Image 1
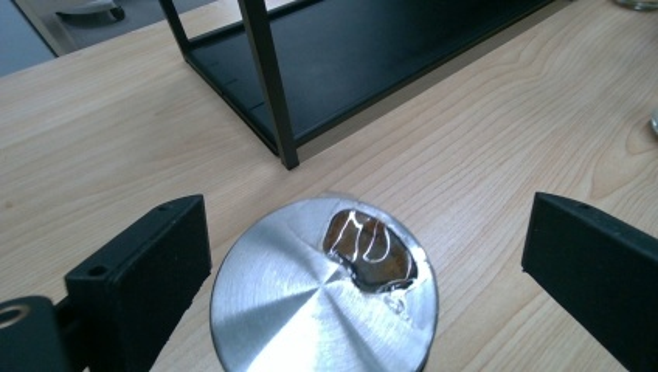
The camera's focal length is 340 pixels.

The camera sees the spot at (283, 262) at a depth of 81 mm.
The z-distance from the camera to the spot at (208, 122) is 272 mm.
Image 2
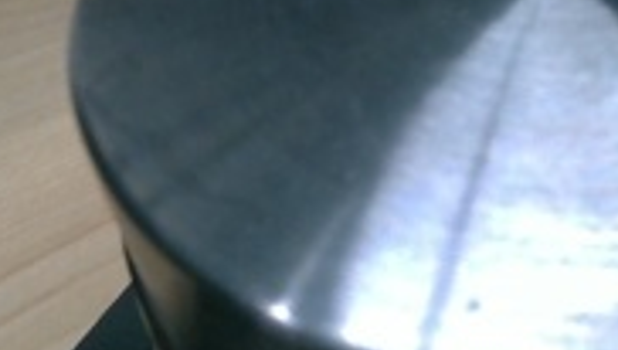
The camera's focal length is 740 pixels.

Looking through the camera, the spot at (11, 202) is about 177 mm away.
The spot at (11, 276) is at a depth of 163 mm.
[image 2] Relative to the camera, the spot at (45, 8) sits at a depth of 229 mm.
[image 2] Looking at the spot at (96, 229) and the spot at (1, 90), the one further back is the spot at (1, 90).
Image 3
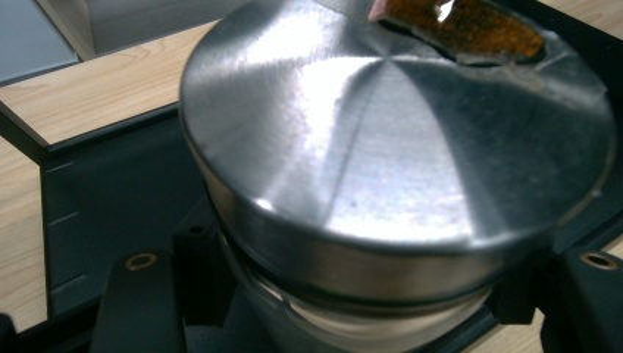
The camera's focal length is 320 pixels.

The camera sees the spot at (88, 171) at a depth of 216 mm.
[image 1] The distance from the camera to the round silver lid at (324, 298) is 75 mm.
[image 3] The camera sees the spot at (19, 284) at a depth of 176 mm.
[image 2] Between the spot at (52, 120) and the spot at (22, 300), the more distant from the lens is the spot at (52, 120).
